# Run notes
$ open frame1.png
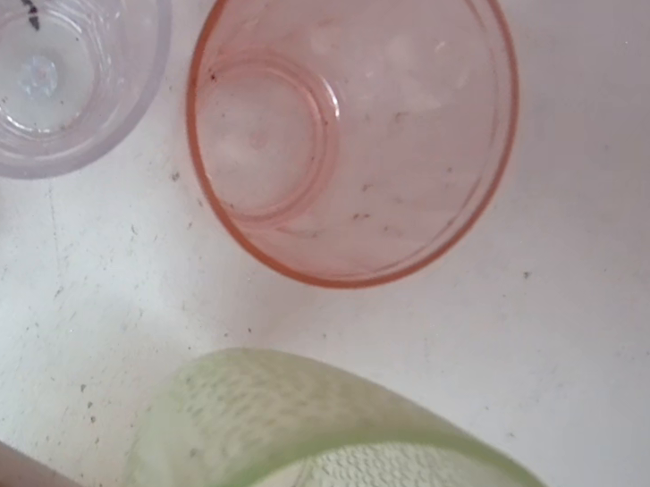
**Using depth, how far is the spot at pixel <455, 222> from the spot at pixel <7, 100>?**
Taking depth into account, the spot at pixel <455, 222> and the spot at pixel <7, 100> are 134 mm apart.

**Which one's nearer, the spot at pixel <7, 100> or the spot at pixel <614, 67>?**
The spot at pixel <7, 100> and the spot at pixel <614, 67> differ in depth, and the closer of them is the spot at pixel <7, 100>.

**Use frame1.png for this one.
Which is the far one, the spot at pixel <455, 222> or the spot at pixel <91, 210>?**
Of the spot at pixel <455, 222> and the spot at pixel <91, 210>, the more distant from the viewpoint is the spot at pixel <91, 210>.

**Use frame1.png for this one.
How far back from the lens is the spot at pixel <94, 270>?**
The spot at pixel <94, 270> lies at roughly 192 mm from the camera.

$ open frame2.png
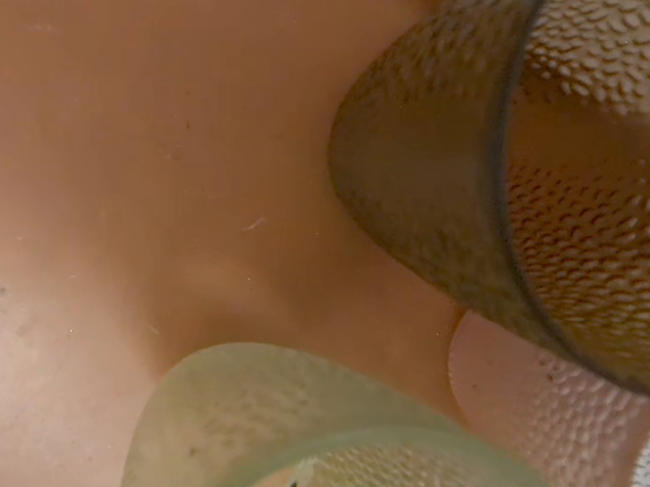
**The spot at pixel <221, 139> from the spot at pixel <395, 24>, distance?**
As the crow flies, the spot at pixel <221, 139> to the spot at pixel <395, 24> is 60 mm.

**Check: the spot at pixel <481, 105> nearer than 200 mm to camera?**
Yes.

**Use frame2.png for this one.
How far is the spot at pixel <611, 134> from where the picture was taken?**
The spot at pixel <611, 134> sits 180 mm from the camera.

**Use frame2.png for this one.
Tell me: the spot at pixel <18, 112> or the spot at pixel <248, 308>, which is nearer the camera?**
Depth-wise, of the spot at pixel <18, 112> and the spot at pixel <248, 308>, the nearer is the spot at pixel <18, 112>.

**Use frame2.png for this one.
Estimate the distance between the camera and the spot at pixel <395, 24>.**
From where the picture was taken, the spot at pixel <395, 24> is about 196 mm away.

